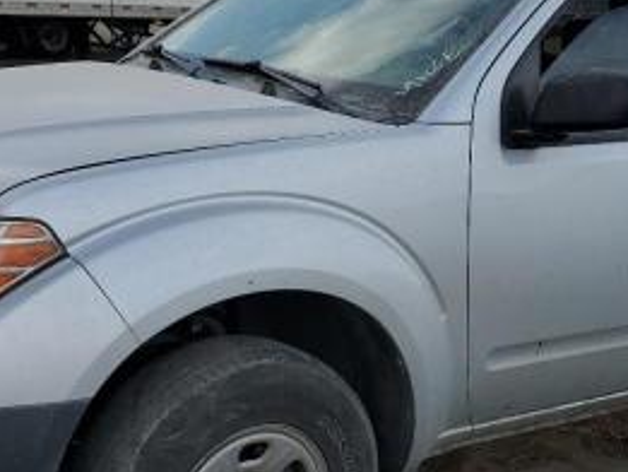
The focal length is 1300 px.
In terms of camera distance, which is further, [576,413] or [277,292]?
[576,413]

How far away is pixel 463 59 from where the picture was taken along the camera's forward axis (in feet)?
11.5

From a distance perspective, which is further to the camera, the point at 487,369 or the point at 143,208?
the point at 487,369

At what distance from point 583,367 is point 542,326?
0.84 feet

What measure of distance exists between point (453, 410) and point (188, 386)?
0.91m

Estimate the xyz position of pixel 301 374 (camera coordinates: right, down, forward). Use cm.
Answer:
(-3, 33, 309)

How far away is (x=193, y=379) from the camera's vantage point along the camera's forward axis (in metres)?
2.95

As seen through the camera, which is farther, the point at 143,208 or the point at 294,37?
the point at 294,37

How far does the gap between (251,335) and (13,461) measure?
0.77 m

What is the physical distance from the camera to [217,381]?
296cm

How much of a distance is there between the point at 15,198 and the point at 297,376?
30.4 inches

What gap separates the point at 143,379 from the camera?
298 centimetres

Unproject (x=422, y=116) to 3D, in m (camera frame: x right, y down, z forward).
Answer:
(0.28, -0.31, 3.39)

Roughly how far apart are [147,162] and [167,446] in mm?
642

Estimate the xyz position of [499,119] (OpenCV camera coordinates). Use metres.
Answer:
(0.50, -0.31, 3.46)

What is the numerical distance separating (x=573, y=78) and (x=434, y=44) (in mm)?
435

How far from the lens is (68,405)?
2.79m

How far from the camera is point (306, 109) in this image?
345 centimetres

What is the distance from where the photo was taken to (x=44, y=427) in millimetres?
2784

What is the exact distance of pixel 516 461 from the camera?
4.61m

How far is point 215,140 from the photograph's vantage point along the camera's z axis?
10.3ft
